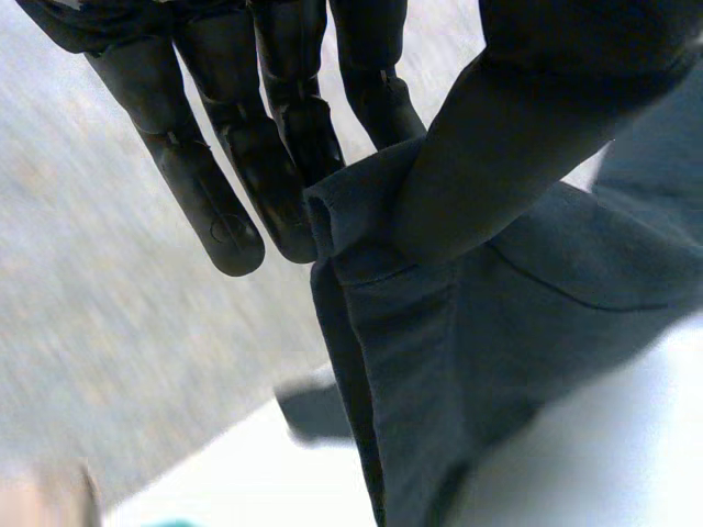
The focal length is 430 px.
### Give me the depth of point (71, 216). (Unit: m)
About 0.516 metres.

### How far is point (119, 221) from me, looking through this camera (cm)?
Roughly 53.7 centimetres.

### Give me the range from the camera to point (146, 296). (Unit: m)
I'd say 0.552 metres.

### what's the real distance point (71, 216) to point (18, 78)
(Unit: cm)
It comes to 16.5 centimetres.

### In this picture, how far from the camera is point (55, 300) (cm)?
Estimated at 50.9 centimetres.

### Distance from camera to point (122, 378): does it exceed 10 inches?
Yep

